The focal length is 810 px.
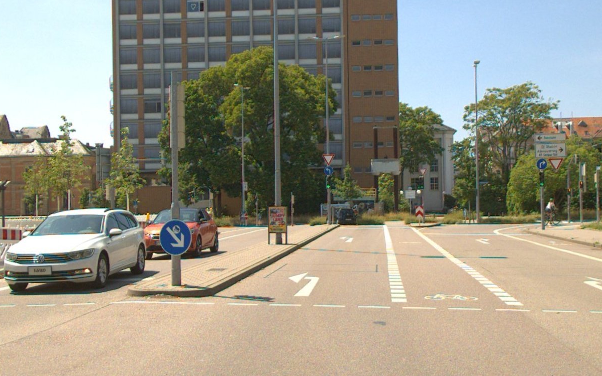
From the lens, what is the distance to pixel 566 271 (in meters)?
19.0

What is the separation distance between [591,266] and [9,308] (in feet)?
46.7

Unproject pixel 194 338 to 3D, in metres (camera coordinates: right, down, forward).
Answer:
(-1.24, 1.68, 9.44)

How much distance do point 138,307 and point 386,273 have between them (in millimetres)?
7526

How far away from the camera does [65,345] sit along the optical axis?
899 cm

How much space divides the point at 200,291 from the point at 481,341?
576 cm

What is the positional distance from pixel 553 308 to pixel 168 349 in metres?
6.35

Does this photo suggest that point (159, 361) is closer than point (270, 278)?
Yes

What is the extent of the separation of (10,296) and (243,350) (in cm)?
752

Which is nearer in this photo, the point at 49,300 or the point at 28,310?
the point at 28,310

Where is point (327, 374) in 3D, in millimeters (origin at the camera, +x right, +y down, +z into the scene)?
(243, 1621, 7358)

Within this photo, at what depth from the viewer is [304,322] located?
35.2 feet

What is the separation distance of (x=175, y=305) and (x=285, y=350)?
395 cm

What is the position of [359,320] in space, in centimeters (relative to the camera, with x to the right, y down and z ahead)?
(79, 170, 1090)

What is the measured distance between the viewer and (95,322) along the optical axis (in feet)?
35.2

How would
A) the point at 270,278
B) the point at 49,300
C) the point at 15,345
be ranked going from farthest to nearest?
the point at 270,278
the point at 49,300
the point at 15,345

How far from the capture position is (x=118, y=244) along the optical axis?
1654 centimetres

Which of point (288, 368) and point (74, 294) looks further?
point (74, 294)

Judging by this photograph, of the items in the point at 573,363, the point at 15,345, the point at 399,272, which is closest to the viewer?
the point at 573,363

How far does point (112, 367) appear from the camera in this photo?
775cm

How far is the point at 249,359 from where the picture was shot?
8284mm

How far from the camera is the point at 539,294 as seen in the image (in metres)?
14.2

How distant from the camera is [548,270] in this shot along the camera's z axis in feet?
62.7
